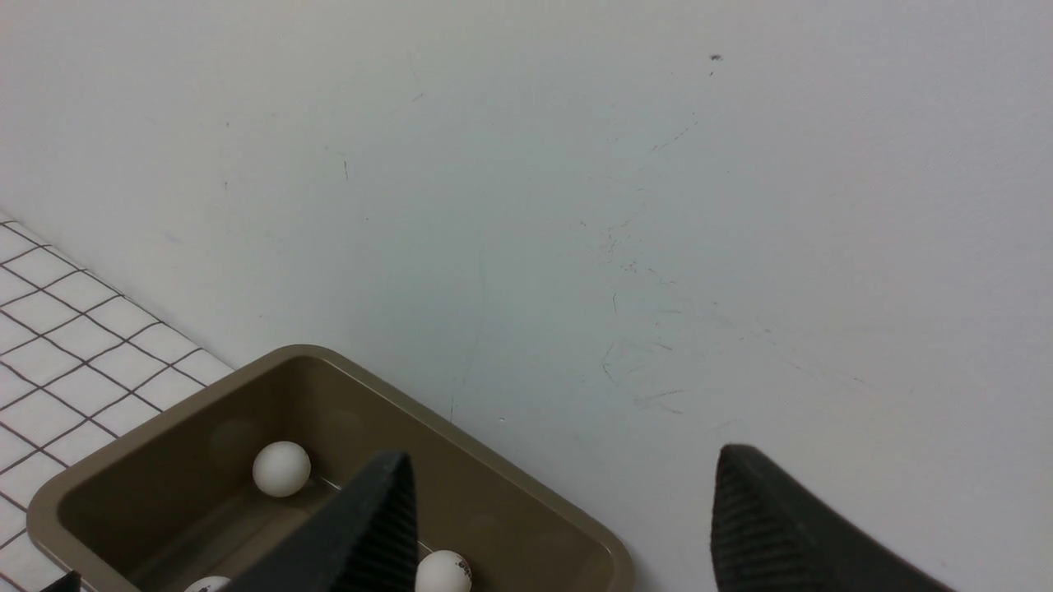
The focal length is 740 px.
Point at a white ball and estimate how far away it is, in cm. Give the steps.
Location: (283, 461)
Edge pixels: (281, 441), (281, 497)
Size in pixels = 497 − 441 = 56 px
Physical size ≈ 4.1 cm
Depth = focal length × physical size ÷ size in pixels = 740 × 4.1 ÷ 56 = 54.2 cm
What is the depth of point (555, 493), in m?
0.526
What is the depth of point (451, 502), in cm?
55.7
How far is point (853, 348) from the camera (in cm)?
41.1
